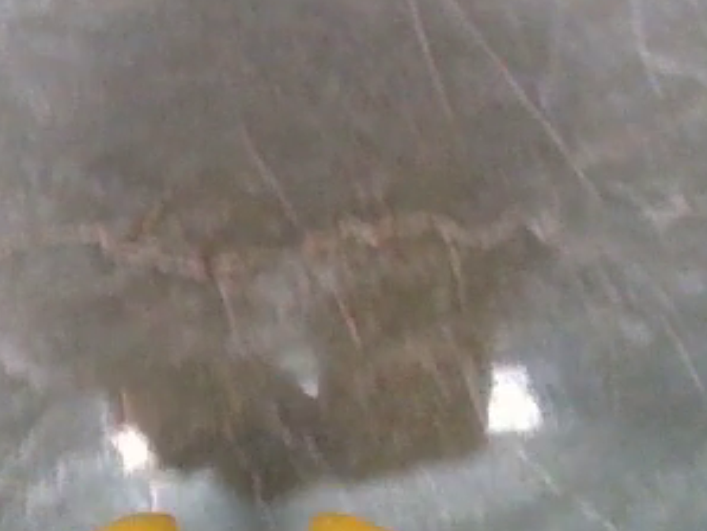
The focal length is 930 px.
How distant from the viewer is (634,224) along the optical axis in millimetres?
90

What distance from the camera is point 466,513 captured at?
10.6cm

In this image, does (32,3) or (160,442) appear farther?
(160,442)

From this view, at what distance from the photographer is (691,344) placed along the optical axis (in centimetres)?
9.6

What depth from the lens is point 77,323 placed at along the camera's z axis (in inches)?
3.71

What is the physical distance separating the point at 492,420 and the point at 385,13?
4.4 centimetres

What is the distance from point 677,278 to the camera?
0.305ft

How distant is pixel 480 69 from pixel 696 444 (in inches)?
1.86

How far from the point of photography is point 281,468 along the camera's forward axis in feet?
0.337

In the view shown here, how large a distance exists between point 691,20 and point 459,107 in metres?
0.021

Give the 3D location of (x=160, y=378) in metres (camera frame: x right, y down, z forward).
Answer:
(-0.021, 0.012, 0.097)

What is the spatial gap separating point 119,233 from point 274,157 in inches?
0.68

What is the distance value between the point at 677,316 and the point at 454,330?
2.2 cm

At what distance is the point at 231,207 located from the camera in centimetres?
8.9

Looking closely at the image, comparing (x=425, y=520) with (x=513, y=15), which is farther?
(x=425, y=520)

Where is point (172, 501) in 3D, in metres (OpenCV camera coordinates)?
(-0.021, 0.027, 0.105)

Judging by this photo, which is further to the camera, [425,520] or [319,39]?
[425,520]

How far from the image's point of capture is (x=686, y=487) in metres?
0.104

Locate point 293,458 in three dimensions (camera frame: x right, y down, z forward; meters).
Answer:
(-0.007, 0.021, 0.102)

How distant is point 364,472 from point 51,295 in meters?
0.039

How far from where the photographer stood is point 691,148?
0.285 ft
